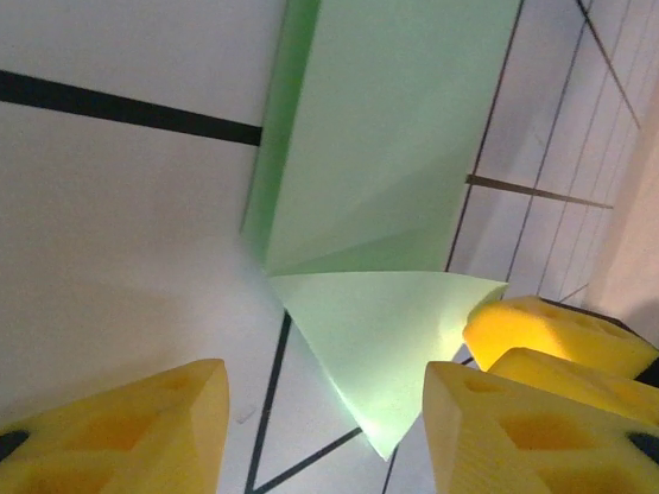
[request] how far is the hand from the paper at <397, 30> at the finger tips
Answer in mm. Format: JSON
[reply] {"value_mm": 90}
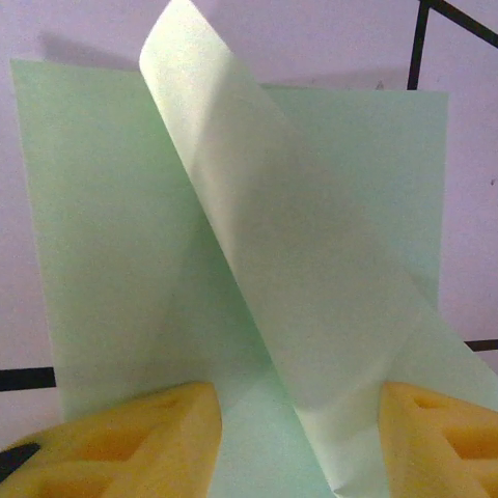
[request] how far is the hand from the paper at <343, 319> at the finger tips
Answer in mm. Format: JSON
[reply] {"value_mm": 22}
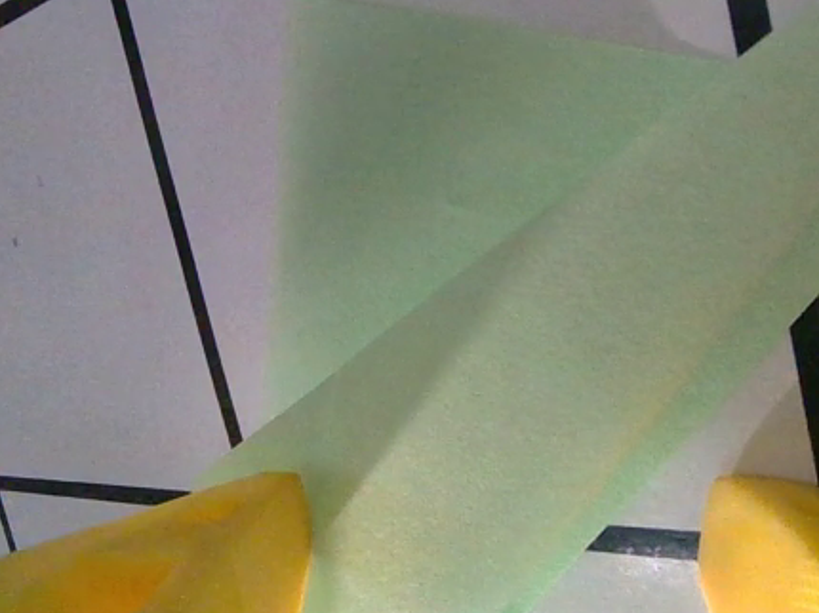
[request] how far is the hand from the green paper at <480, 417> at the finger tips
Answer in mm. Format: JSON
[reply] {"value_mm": 12}
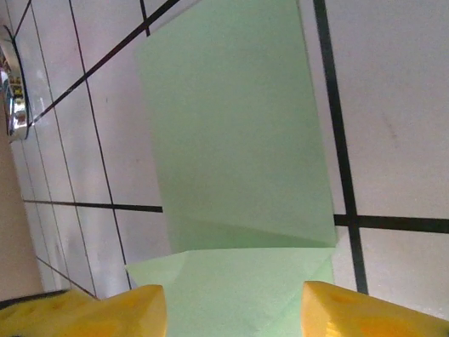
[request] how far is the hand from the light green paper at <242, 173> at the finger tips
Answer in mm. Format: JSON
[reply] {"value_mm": 60}
